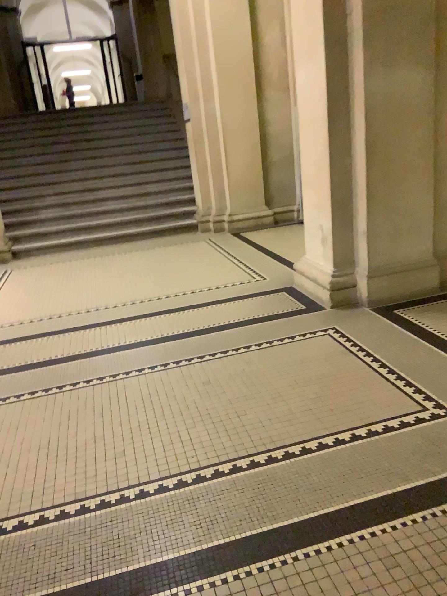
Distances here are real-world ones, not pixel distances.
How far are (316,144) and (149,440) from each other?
248cm

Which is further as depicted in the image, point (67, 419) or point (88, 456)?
point (67, 419)

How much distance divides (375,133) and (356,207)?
0.52m

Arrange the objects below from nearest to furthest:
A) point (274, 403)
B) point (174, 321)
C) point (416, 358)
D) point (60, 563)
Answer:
point (60, 563) < point (274, 403) < point (416, 358) < point (174, 321)

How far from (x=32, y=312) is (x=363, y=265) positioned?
9.41 feet

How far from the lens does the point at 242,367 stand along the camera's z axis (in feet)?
9.87

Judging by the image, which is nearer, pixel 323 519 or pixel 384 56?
pixel 323 519

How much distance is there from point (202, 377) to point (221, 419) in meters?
0.49

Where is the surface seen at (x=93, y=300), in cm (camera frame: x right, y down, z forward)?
(-120, 8, 460)

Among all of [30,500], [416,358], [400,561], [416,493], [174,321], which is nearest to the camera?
[400,561]

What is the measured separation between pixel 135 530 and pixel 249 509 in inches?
16.8

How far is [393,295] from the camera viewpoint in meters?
3.73

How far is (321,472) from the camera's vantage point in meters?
2.02

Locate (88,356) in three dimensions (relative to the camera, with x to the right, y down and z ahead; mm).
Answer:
(-919, 444, 3400)

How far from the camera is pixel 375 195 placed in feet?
11.6

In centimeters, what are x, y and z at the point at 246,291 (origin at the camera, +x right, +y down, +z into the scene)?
(21, 0, 436)

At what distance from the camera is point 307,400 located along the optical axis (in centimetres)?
256

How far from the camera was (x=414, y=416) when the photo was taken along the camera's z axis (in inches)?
91.1

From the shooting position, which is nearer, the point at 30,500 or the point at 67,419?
the point at 30,500

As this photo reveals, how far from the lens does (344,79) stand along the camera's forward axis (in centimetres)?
342

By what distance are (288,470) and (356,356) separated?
1106 millimetres

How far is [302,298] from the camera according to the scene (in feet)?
13.2

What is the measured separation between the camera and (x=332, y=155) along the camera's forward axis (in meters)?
3.63
